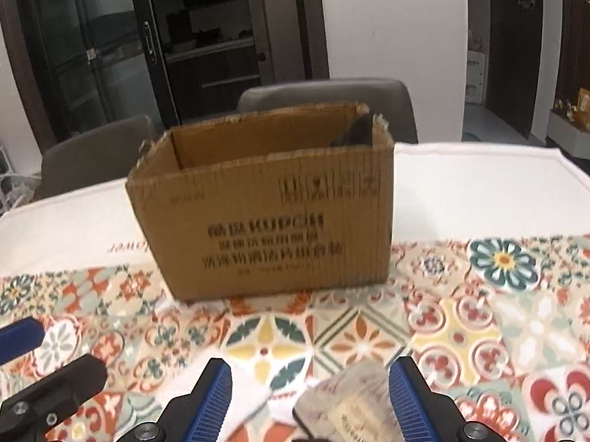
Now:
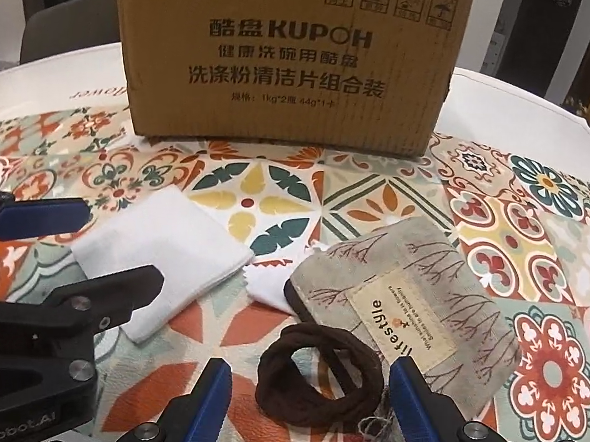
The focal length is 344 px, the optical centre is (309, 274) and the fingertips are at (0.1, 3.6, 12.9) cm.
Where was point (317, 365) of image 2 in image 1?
out of view
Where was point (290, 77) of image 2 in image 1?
[274, 254]
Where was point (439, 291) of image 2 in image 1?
[380, 405]
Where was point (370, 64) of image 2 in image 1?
[327, 234]
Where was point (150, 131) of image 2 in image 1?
[185, 296]
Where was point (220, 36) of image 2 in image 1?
[217, 236]
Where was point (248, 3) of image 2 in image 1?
[229, 212]
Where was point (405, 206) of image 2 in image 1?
[372, 331]
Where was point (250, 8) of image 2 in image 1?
[232, 215]
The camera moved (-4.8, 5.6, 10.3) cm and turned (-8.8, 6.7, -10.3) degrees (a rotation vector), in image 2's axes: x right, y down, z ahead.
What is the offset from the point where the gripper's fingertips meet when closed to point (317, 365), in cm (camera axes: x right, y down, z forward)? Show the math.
Same point in image 1: out of view, so can't triangulate
Depth: about 14.6 cm
Right of the camera = (x - centre x) * depth / focal length = (317 - 309) * 14.6 / 344 = 0.3 cm
Down from the camera = (y - centre y) * depth / focal length = (365 - 274) * 14.6 / 344 = 3.9 cm
Offset = (right, down, depth) - fingertips = (0.3, 3.9, 14.6) - (0.1, 3.6, 12.9) = (0.2, 0.3, 1.7) cm
Between the fingers? no
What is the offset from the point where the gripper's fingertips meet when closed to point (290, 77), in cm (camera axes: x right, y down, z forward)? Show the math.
Same point in image 1: (274, 254)
Lens distortion: too large to triangulate
Depth: about 19.8 cm
Right of the camera: about -1.3 cm
Down from the camera: about -12.9 cm
Offset = (right, down, depth) - fingertips = (-1.3, -12.9, 19.8) - (0.1, 3.6, 12.9) = (-1.4, -16.5, 6.9) cm
Between the fingers? no
